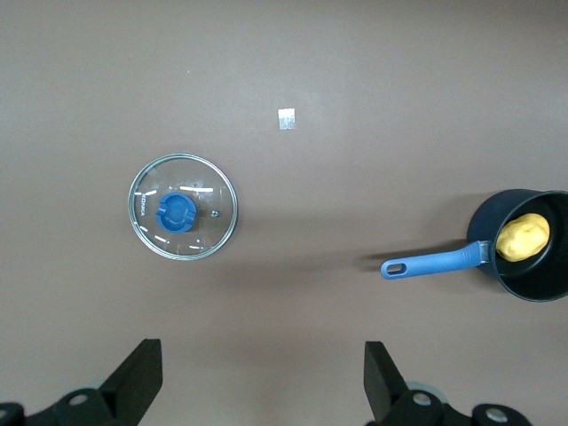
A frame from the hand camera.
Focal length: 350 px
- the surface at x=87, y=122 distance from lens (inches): 21
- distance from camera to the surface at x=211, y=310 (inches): 23
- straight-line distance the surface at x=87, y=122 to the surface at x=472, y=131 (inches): 24
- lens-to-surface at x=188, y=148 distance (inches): 21
